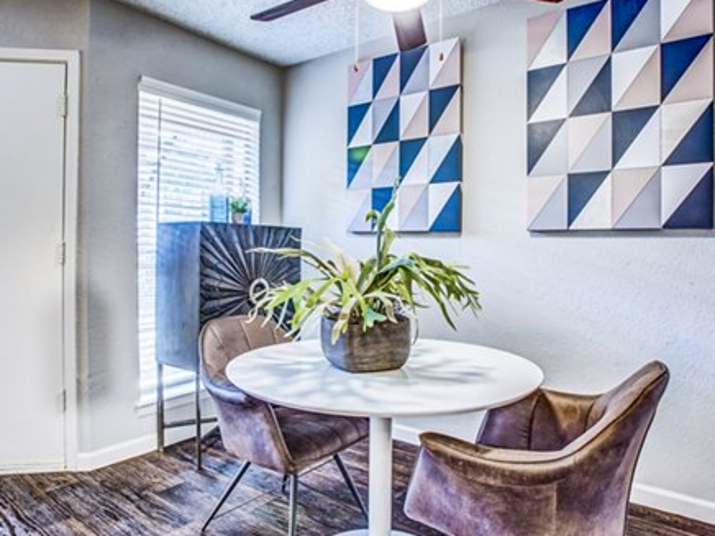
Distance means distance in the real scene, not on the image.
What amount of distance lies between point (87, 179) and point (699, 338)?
9.59ft

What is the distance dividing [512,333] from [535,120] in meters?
1.07

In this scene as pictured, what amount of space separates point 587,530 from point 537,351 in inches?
54.9

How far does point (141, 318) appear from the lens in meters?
2.85

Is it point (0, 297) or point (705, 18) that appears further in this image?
point (0, 297)

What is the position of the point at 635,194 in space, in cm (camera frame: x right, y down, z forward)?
(121, -32, 225)

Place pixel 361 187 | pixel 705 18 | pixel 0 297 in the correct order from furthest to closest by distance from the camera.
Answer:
pixel 361 187 > pixel 0 297 > pixel 705 18

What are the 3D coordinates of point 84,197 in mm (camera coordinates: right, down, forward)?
(-1382, -358, 2572)

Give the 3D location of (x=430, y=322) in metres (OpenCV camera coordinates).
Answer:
(0.42, 0.31, 2.96)

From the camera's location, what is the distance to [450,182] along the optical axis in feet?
9.18

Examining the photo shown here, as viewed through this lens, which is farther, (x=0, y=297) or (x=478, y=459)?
(x=0, y=297)

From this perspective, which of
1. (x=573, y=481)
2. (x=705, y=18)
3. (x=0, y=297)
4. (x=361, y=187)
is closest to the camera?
(x=573, y=481)

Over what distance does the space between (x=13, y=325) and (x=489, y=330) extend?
2.41 metres

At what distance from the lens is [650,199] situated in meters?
2.22

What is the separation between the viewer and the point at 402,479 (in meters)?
2.58

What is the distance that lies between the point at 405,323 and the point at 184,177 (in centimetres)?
196

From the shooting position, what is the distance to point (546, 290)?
255cm

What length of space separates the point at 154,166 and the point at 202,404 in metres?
1.45

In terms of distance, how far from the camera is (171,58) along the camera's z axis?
9.61ft

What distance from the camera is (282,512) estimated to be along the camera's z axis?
2234 millimetres

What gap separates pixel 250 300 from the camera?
2.82 metres

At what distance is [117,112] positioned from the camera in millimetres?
2678

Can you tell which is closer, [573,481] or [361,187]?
[573,481]
